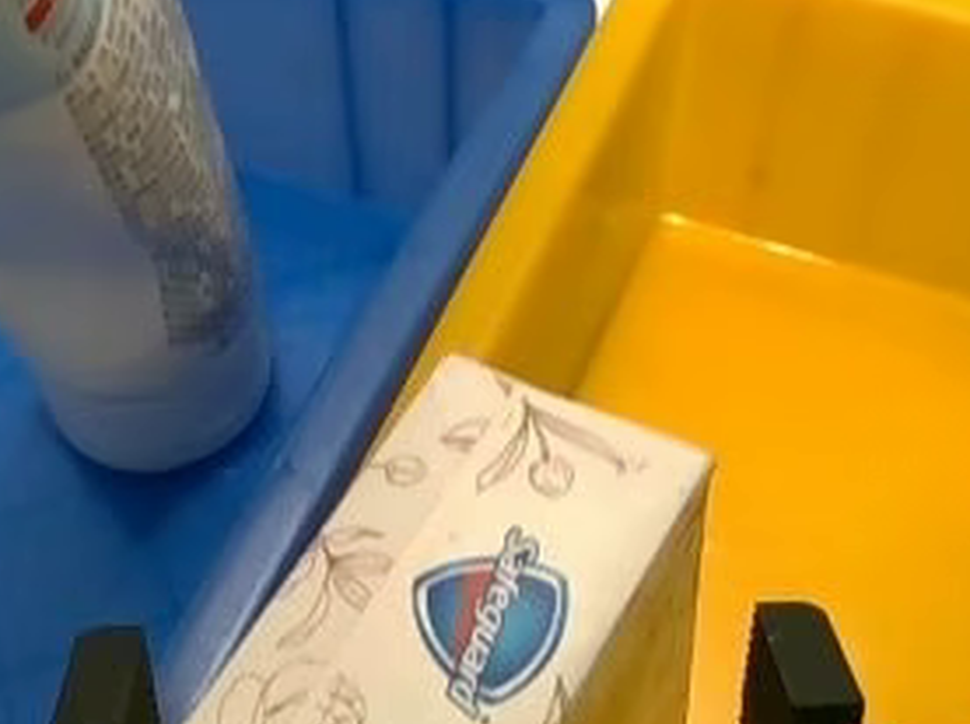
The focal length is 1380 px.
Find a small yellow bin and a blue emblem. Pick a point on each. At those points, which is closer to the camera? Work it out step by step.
Small yellow bin: pixel (954, 176), depth ≈ 26.4 cm
Blue emblem: pixel (446, 634), depth ≈ 12.9 cm
Comparison: 12.9 < 26.4
Closer to the camera: blue emblem
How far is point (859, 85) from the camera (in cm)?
25.6
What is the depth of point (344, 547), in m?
0.14
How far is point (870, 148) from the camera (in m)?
0.27
